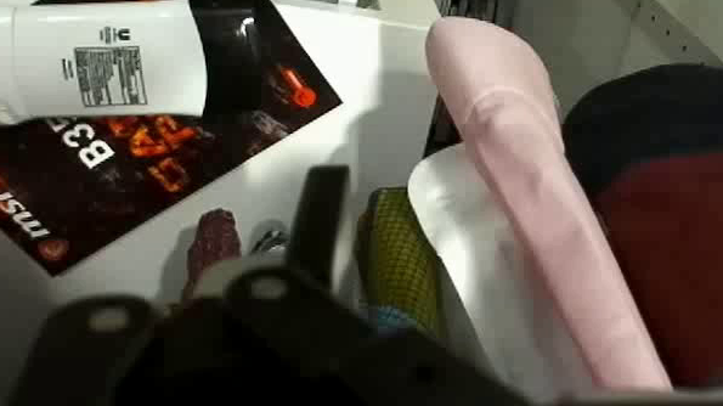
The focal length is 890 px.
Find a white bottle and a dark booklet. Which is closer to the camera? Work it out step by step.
White bottle: pixel (150, 56), depth ≈ 46.7 cm
Dark booklet: pixel (68, 181), depth ≈ 52.4 cm
Comparison: 46.7 < 52.4
Closer to the camera: white bottle
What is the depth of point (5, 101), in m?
0.469
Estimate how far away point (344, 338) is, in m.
0.100
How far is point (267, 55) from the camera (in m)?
0.503
